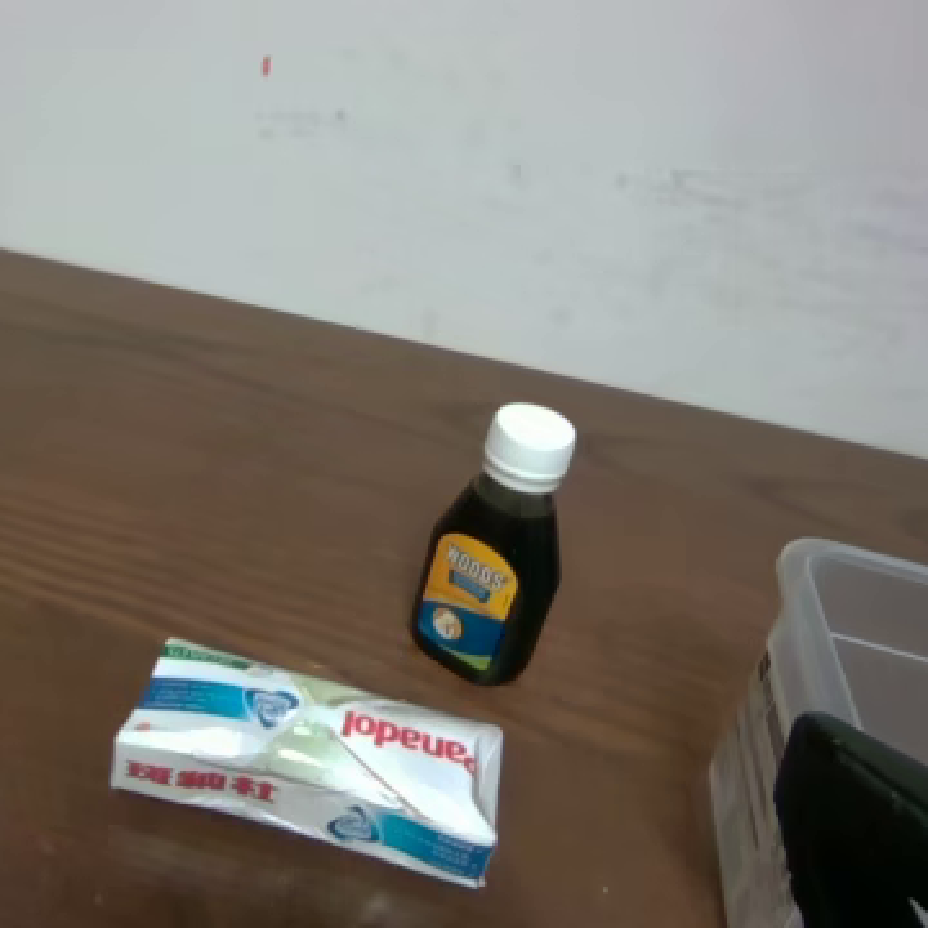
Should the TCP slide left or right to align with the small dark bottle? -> right
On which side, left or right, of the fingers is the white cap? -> right
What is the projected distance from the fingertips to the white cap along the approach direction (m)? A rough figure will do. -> 0.19 m
